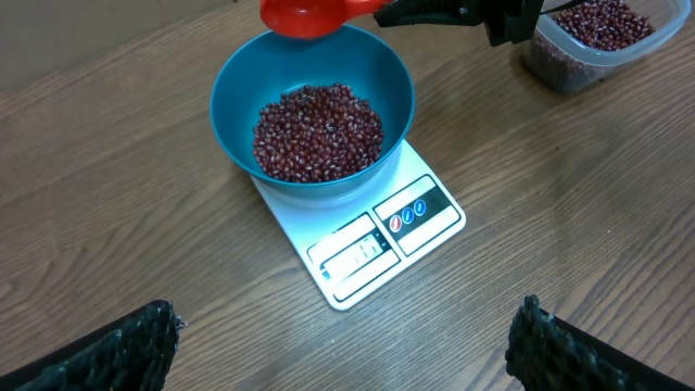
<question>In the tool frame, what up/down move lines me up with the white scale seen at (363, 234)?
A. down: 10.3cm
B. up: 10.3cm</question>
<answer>A</answer>
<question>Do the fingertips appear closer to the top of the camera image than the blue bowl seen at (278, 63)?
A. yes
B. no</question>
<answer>B</answer>
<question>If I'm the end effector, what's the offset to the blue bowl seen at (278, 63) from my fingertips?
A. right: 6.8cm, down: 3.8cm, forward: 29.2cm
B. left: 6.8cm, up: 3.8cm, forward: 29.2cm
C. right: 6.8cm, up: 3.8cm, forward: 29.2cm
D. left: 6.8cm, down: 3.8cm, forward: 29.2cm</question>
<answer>B</answer>
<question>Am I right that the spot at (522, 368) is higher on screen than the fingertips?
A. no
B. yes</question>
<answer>A</answer>
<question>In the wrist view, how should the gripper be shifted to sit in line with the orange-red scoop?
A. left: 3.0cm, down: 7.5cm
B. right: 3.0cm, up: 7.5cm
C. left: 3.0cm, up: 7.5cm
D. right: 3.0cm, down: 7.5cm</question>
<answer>C</answer>
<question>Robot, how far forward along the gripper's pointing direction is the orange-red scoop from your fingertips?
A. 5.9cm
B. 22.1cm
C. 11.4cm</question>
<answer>B</answer>
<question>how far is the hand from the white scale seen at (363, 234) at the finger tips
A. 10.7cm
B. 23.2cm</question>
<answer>B</answer>
